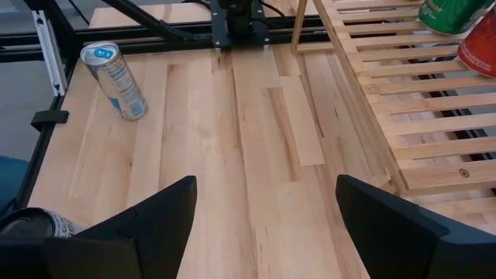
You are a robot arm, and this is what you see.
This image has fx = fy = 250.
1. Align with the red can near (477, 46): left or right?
Right
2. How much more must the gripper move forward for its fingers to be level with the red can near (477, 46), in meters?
About 0.199 m
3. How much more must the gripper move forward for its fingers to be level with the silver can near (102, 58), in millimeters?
About 271 mm
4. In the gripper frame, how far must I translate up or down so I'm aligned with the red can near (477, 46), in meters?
0.056 m up
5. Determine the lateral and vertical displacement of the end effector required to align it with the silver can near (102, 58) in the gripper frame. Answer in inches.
8.3 in left and 1.6 in up
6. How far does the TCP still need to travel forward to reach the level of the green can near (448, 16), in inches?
About 9.4 in
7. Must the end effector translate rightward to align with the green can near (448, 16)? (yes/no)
Yes
